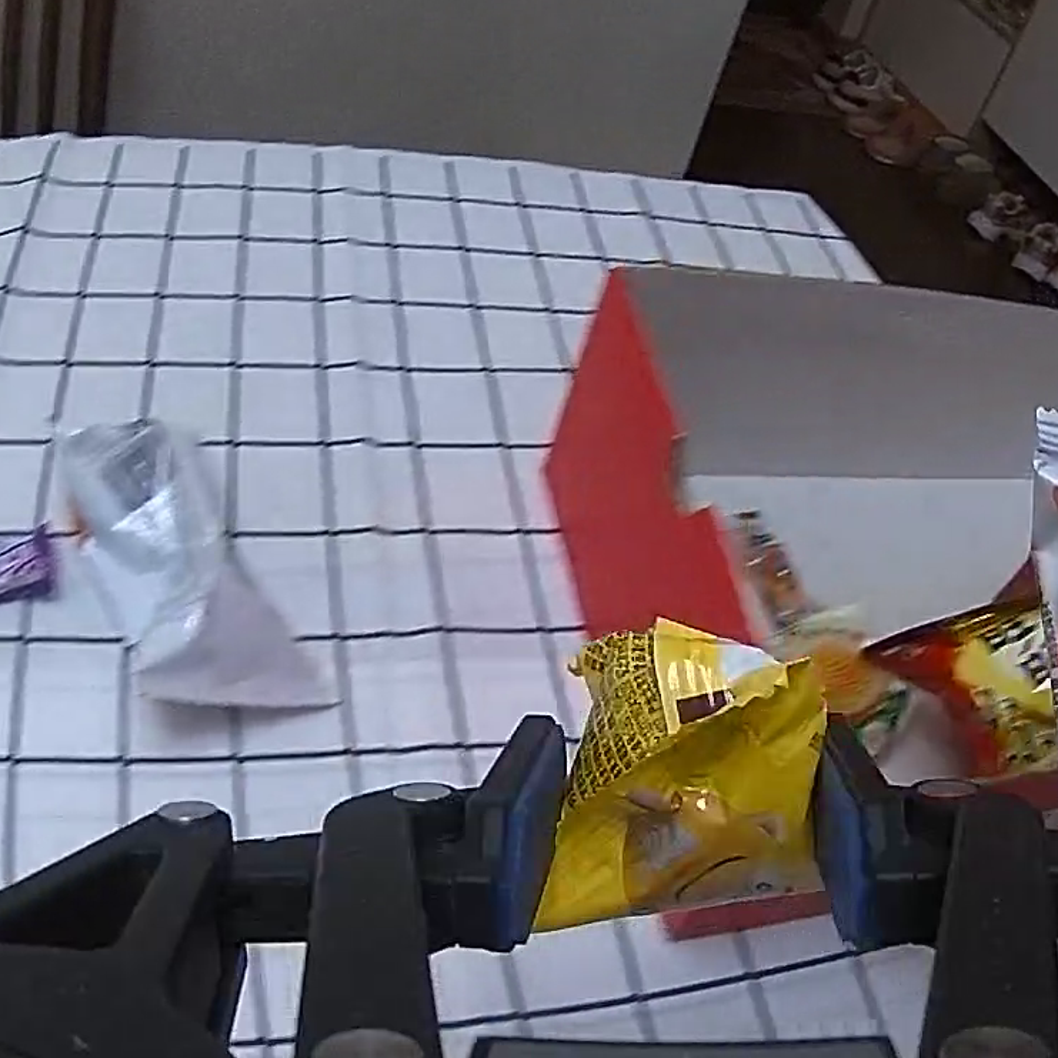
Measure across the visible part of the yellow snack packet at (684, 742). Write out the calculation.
Physical span ≈ 3.9 cm
Edges: (675, 906), (691, 629)
Span in the image = √((691 - 675)² + (906 - 629)²) = 277 px
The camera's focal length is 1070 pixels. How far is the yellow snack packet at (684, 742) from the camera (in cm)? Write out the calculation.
Depth = focal length × physical span / span in the image = 1070 × 3.9 / 277 = 15.1 cm
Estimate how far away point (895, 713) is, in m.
0.39
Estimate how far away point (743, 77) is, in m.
2.73
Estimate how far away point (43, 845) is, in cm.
27.7
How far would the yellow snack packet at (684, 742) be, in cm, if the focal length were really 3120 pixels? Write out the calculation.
Depth = focal length × physical span / span in the image = 3120 × 3.9 / 277 = 43.9 cm
